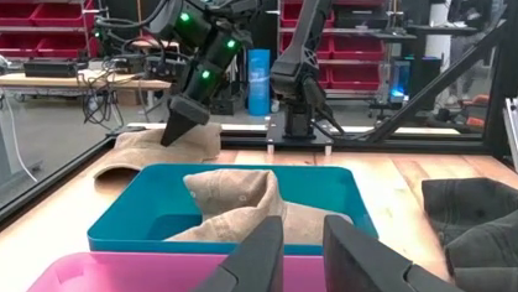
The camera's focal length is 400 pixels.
Which way to the dark grey hat at (493, 231) from the tool tip, left or right? Answer in a sentence.
I'm going with right.
tcp to the dark grey hat at (493, 231) along the approach axis, how far
Tell me briefly.
Still 9.4 in.
